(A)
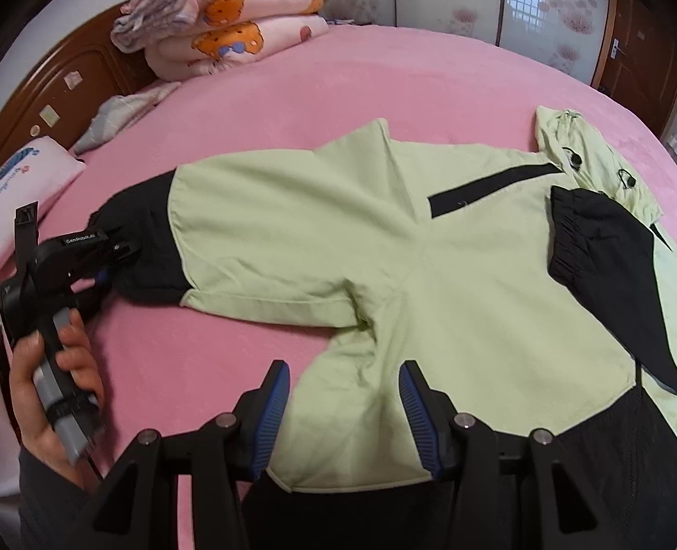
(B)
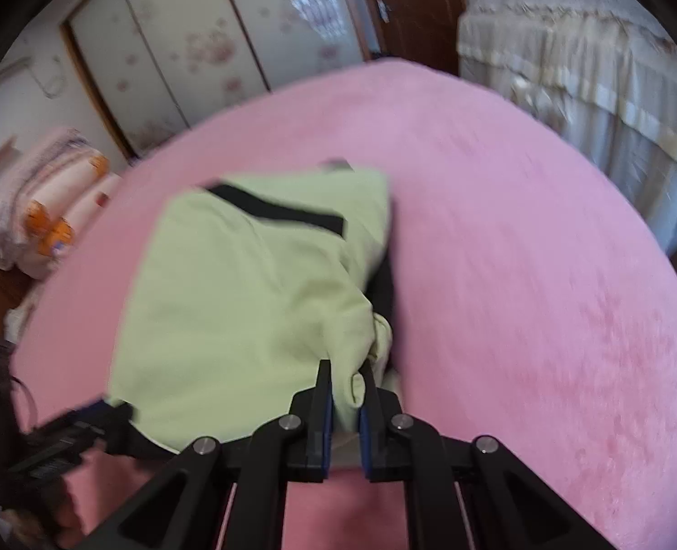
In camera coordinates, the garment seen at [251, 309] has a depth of 179mm.
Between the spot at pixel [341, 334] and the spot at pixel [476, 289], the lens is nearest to the spot at pixel [341, 334].
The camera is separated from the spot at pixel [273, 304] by 174mm.
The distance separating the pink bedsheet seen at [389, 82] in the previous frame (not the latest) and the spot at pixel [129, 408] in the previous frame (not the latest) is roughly 608mm.
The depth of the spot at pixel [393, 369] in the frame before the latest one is 157mm.
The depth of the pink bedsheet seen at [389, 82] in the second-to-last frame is 428mm.
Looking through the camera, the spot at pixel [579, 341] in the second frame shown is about 135mm away.
